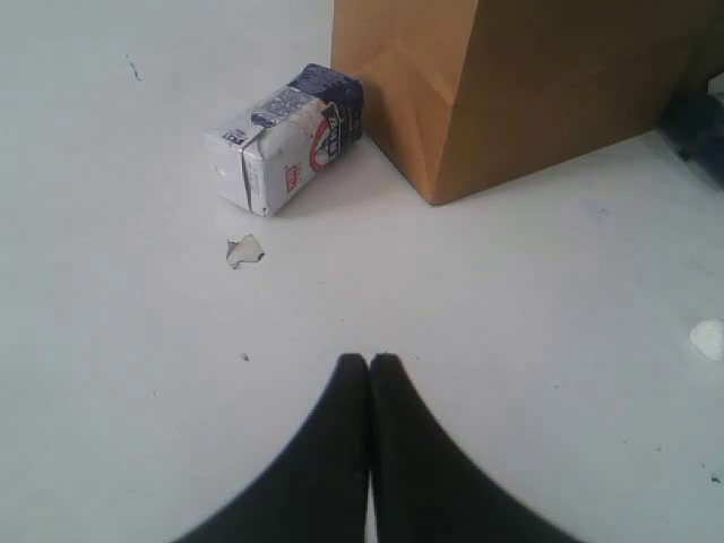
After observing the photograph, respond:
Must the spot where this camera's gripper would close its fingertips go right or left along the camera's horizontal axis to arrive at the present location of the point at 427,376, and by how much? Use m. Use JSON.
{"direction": "right", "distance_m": 0.030}

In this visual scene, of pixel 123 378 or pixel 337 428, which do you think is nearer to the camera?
pixel 337 428

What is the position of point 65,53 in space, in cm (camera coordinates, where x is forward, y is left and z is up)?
(44.9, 23.5, 15.4)

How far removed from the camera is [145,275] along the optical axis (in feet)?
0.96

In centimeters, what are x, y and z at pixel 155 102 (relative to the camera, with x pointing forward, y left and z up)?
(40.9, 14.9, 10.5)

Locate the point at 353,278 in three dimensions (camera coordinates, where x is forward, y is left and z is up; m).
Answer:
(0.301, 0.004, -0.018)

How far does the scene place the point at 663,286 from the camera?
0.31 metres

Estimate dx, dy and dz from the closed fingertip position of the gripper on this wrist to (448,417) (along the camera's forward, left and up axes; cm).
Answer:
(12.7, -3.7, -4.4)

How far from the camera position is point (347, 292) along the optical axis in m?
0.29

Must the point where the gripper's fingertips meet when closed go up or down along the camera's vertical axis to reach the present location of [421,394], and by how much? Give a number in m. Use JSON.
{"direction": "down", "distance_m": 0.036}

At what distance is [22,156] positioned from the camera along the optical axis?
1.163 feet

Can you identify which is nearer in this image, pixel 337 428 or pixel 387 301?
pixel 337 428

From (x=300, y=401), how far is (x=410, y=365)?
5.4 cm

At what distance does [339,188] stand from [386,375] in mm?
259

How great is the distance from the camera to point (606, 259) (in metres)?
0.33

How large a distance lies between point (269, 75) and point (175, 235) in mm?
190

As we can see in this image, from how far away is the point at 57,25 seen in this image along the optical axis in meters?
0.48

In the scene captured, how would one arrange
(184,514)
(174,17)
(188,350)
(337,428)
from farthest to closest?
(174,17) → (188,350) → (184,514) → (337,428)

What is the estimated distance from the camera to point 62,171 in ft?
1.14

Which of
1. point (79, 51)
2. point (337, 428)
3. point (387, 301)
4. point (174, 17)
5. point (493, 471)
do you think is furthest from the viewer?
point (174, 17)

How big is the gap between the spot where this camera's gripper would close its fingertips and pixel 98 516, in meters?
0.15

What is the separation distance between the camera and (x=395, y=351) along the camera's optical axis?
0.27 m

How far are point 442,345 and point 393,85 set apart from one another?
16.3 cm

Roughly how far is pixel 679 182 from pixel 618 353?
17.1 cm

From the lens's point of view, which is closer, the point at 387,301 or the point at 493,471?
the point at 493,471

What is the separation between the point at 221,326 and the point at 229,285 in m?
0.03

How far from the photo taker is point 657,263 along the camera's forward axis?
328 millimetres
